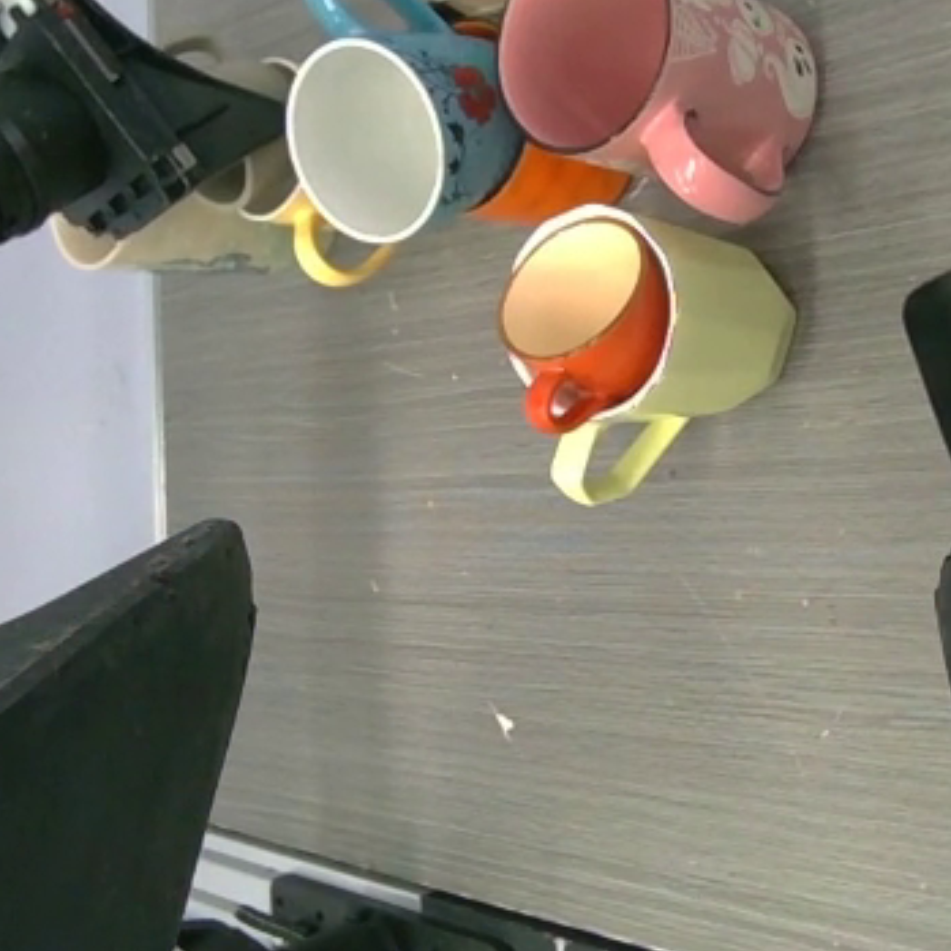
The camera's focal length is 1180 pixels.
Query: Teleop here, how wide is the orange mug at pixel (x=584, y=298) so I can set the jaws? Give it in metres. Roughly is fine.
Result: 0.06 m
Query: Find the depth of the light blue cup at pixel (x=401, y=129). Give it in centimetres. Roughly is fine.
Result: 49 cm
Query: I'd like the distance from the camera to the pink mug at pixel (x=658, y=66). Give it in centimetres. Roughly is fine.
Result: 42 cm
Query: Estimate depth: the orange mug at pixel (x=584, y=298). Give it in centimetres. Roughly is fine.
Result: 44 cm
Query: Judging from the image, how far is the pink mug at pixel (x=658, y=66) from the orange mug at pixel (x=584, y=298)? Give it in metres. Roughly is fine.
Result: 0.09 m
